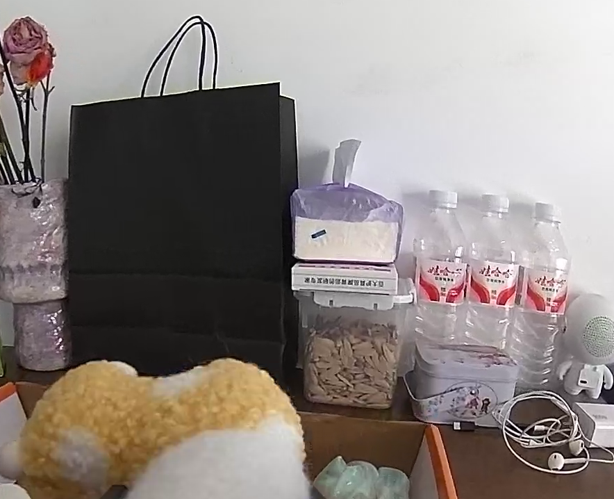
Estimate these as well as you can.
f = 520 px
Measured in 3D, the distance from the plush toy at pixel 214,472 to point 351,318 is 15.8 inches.
Measured in 3D, the distance from the cardboard box at pixel 436,472 to point 89,174 is 18.3 inches.
Measured in 3D, the distance from point 46,53 to point 121,426 is 16.3 inches.
Measured in 3D, the distance from point 471,96 to point 549,397 is 13.5 inches.
Point 89,174 lies at roughly 21.3 inches from the camera.
The camera sees the cardboard box at pixel 436,472 at a depth of 10.7 inches.
From where the picture was taken, the plush toy at pixel 214,472 is about 4.4 inches away.
